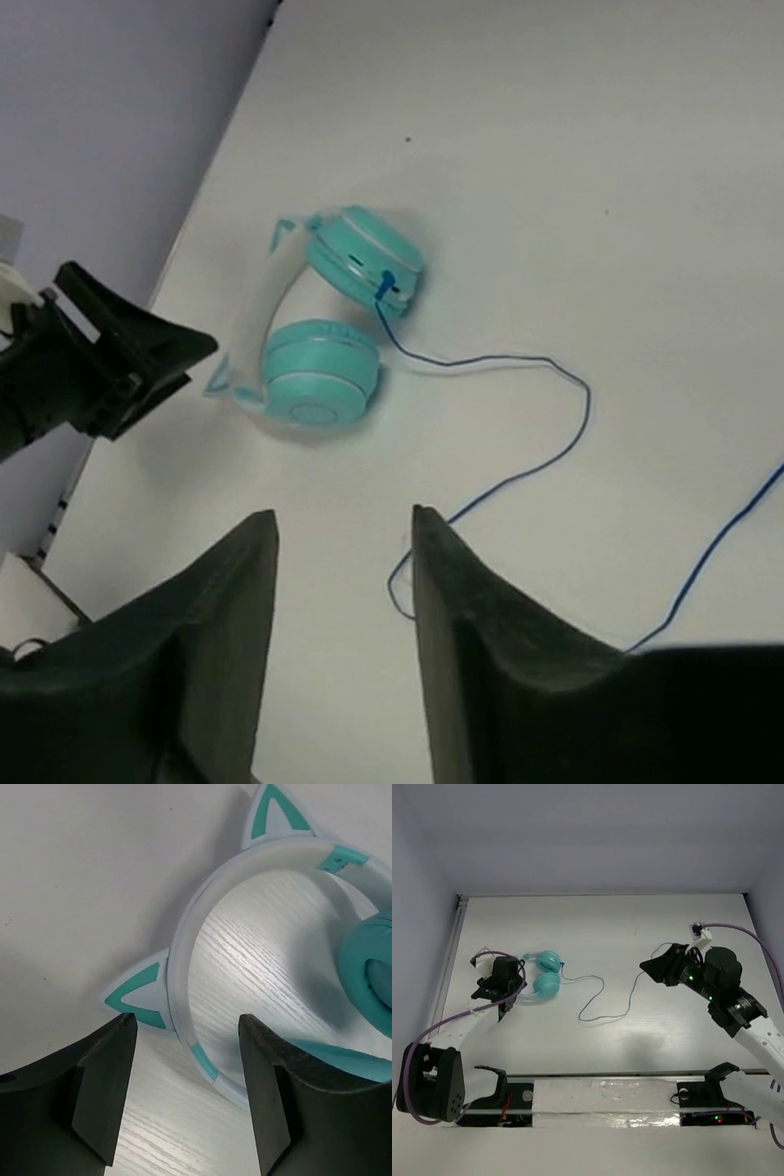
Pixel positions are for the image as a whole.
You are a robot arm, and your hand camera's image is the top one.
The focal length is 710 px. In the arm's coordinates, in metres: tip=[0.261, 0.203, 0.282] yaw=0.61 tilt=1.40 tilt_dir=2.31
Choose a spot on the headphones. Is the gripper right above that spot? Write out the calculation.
Headphones: at (328, 332)
Spot straight below the gripper: (700, 667)
Offset right in the image ~ -0.165 m
Offset up in the image ~ 0.220 m
Image right, in the arm's axes = (cos(yaw), sin(yaw)) = (cos(0.61), sin(0.61)) = (0.820, 0.573)
Image up, in the arm's axes = (-sin(yaw), cos(yaw)) = (-0.573, 0.820)
Move = offset right * image right + offset up * image up = -0.165 * (0.820, 0.573) + 0.220 * (-0.573, 0.820) = (-0.261, 0.086) m
Goal = tip + move = (0.261, 0.203) + (-0.261, 0.086) = (0.000, 0.289) m
Distance to move = sqrt((-0.261)**2 + 0.086**2) = 0.275 m
Lined up (within 0.02 m)? 0.275 >= 0.02, so no
